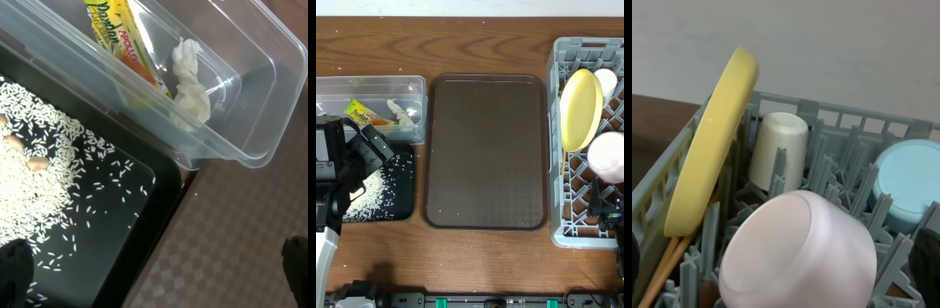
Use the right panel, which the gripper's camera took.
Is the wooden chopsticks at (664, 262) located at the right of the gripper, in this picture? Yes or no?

No

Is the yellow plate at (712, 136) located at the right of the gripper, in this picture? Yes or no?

No

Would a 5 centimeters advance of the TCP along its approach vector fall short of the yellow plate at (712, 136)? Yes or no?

Yes

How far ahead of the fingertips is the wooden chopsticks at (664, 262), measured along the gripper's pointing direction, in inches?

That'd be 4.2 inches.

